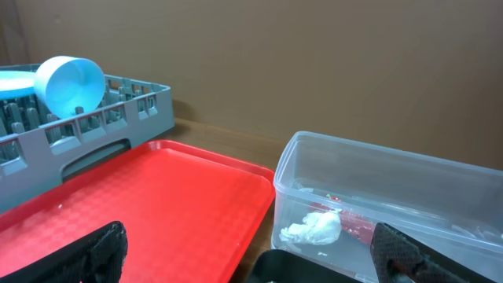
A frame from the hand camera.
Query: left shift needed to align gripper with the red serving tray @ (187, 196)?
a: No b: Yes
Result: b
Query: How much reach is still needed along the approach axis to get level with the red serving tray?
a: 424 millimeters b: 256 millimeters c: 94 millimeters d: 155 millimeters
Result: b
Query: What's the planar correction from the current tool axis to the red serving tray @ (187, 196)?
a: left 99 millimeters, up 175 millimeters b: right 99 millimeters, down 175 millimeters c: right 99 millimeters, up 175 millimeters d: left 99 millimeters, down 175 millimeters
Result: d
